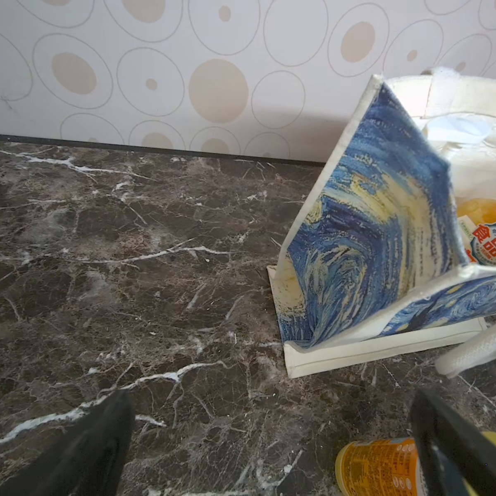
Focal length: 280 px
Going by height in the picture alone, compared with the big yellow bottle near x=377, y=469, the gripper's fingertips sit higher.
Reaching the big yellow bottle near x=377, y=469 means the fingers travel 91mm right, 178mm down and 69mm forward.
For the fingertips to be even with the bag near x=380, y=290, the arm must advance 105mm.
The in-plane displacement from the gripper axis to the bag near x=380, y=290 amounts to 80mm right and 30mm down.
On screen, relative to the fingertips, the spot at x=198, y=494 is lower.
